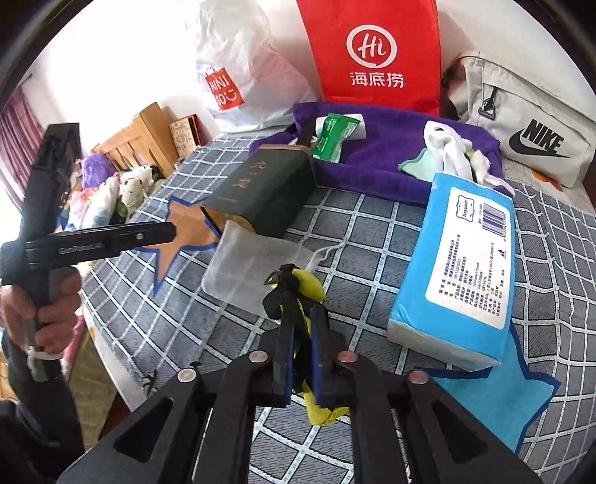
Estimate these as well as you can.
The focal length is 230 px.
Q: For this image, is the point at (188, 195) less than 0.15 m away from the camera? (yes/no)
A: No.
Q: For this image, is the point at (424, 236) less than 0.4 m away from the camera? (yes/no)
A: Yes.
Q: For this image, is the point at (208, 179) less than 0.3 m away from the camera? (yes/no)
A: No.
